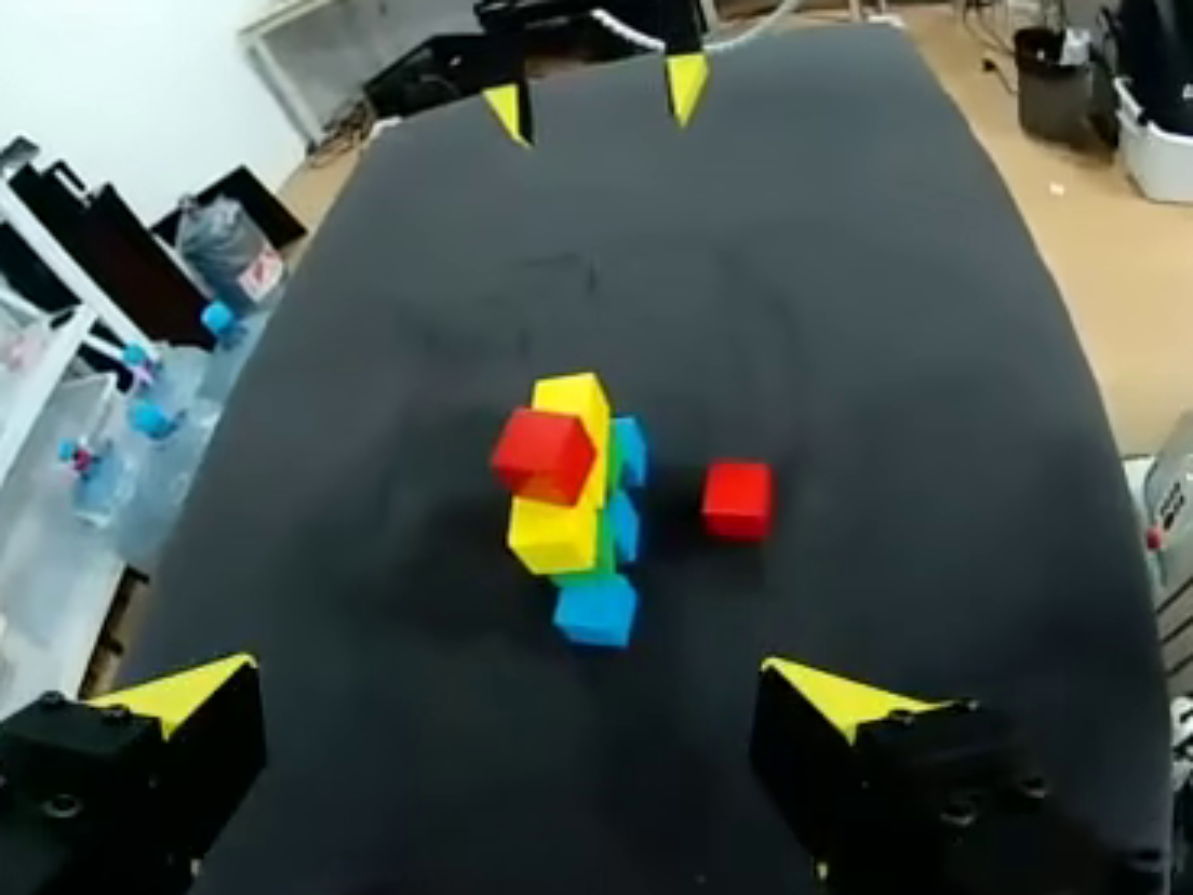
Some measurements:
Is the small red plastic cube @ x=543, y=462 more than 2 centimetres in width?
Yes
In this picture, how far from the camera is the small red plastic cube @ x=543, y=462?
275 millimetres from the camera.
